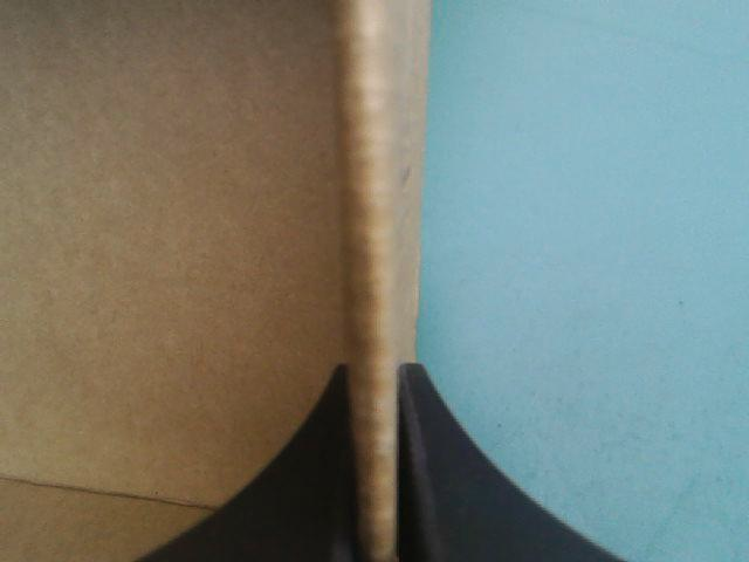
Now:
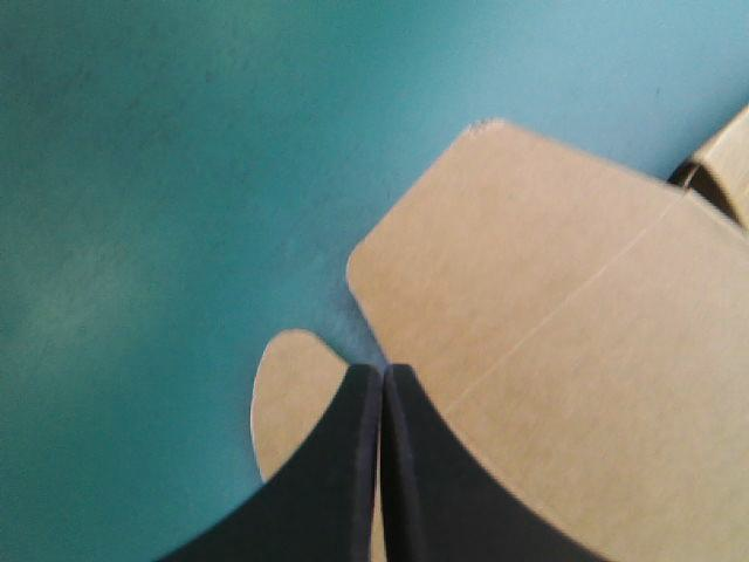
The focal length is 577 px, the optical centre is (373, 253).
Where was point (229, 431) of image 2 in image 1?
out of view
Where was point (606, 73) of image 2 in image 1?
[626, 283]
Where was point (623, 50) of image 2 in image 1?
[639, 252]
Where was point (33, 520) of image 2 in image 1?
out of view
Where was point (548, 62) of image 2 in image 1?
[554, 278]
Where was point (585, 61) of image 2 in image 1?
[598, 271]
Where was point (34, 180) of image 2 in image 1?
out of view
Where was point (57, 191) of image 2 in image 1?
out of view
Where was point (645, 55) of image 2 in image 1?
[667, 255]
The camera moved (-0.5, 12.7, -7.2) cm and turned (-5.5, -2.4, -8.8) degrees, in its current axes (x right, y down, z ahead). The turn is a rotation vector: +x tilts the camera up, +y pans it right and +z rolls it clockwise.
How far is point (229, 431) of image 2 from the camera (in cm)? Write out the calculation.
Match in image 1: out of view, so can't triangulate
Depth ≈ 35.0 cm
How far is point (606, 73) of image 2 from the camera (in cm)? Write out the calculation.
Match in image 1: (626, 283)
Lens distortion: small
Without the rotation = (626, 283) rotated by (5.5, 2.4, 8.8) degrees = (651, 269)
Shift in y = 269 − 73 = 196 px
Pixels from centre = 269 − 253 = 16 px
Depth = (focal length × move down − pixels from centre × move ahead) ÷ shift = (577 × 12.7 − 16 × (-7.2)) ÷ 196 = (7327.9 − (-115.2)) ÷ 196 = 7443.1 ÷ 196 = 38.0 cm
